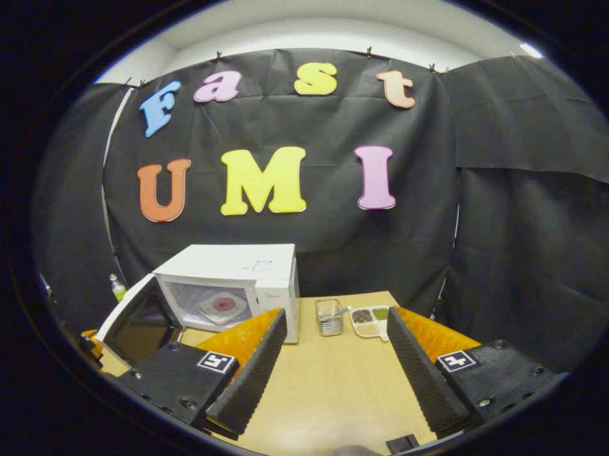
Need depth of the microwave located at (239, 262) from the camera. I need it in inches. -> ~23 inches
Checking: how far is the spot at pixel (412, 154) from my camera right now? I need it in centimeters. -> ~76 centimeters
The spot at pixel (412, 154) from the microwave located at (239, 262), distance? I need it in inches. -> ~34 inches
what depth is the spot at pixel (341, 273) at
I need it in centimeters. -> ~90 centimeters
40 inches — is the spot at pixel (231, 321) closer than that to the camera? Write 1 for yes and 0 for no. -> 1
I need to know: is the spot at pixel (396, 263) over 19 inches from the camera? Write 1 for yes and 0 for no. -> 1
